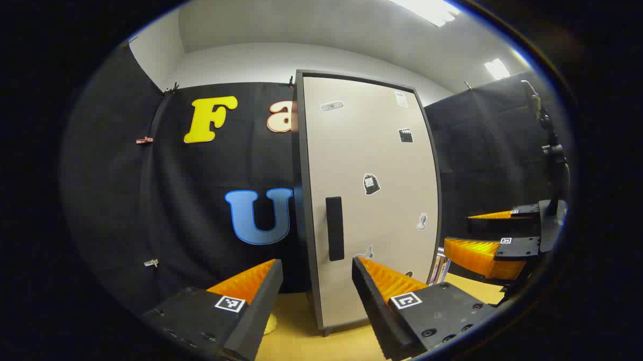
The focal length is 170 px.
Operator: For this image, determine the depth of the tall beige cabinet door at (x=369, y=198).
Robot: 36.3 cm
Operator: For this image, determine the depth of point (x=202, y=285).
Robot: 60.4 cm
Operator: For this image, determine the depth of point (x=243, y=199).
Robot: 72.4 cm
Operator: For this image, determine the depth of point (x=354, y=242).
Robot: 34.8 cm
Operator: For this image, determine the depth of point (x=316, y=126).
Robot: 35.8 cm
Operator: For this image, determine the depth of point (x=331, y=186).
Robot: 35.0 cm
